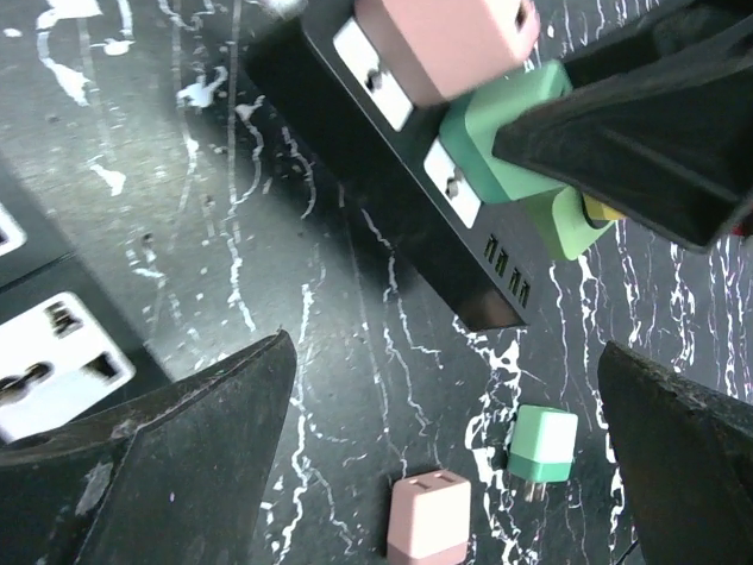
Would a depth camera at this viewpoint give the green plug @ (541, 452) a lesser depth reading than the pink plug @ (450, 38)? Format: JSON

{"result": "no"}

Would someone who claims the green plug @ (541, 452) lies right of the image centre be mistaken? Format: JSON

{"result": "no"}

